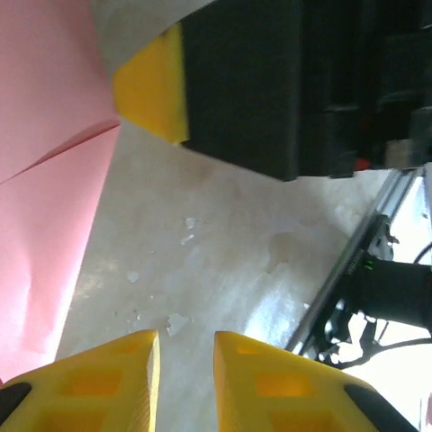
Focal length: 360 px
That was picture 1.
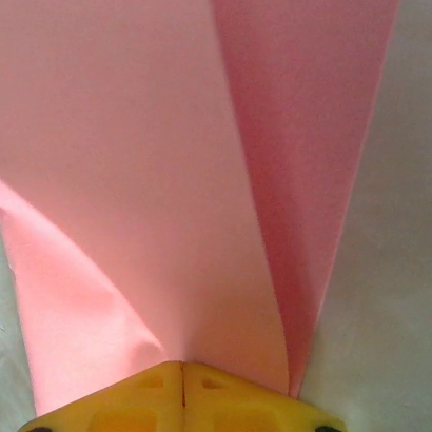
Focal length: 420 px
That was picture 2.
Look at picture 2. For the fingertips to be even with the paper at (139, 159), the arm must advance 0.5 inches.
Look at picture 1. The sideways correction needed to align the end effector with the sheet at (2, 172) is 2.8 inches left.
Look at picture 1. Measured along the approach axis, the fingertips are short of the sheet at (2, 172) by 2.3 inches.
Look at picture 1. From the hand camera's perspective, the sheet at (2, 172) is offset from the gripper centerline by 1.1 inches up.
